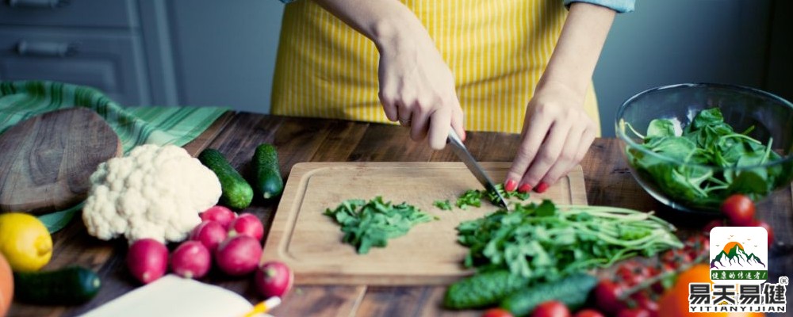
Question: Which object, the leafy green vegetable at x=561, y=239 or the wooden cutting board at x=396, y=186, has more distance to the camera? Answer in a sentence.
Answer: In this photo, of the leafy green vegetable at x=561, y=239 and the wooden cutting board at x=396, y=186, the more distant one is the wooden cutting board.

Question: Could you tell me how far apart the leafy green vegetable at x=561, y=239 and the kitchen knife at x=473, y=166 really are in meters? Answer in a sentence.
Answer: A string stretched from the leafy green vegetable at x=561, y=239 to the kitchen knife at x=473, y=166 would measure 0.23 m.

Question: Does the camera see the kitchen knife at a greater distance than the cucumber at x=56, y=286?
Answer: yes

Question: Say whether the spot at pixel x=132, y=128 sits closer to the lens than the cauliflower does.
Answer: no

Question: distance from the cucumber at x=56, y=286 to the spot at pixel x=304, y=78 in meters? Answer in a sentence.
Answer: A string stretched from the cucumber at x=56, y=286 to the spot at pixel x=304, y=78 would measure 0.63 m.

